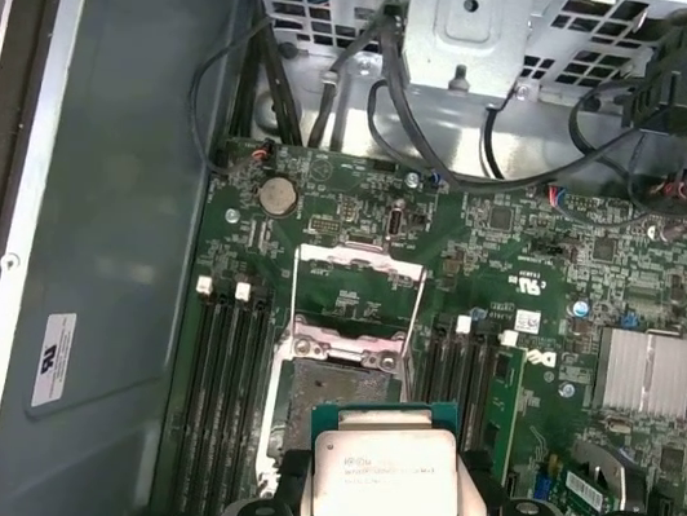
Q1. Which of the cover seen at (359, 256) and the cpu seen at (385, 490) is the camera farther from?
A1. cover

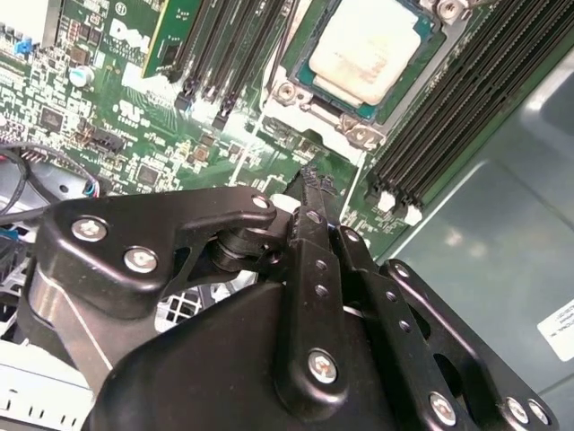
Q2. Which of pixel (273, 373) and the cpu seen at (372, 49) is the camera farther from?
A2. cpu seen at (372, 49)

